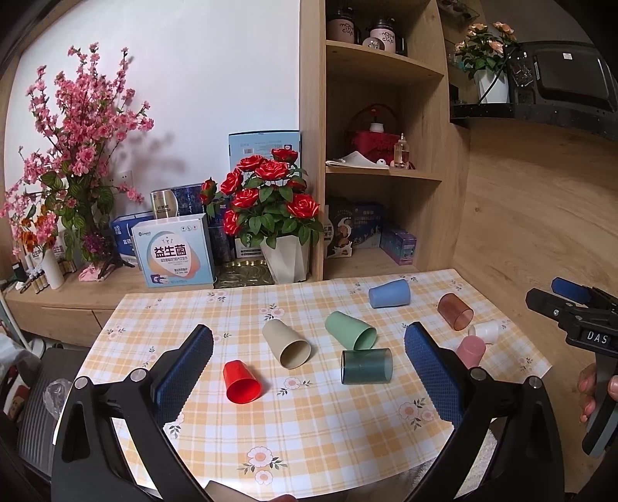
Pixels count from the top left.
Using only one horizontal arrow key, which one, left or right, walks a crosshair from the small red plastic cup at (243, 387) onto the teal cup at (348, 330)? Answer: right
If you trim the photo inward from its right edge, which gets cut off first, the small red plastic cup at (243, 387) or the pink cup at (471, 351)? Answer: the pink cup
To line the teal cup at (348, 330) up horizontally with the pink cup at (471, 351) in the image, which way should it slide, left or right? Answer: right
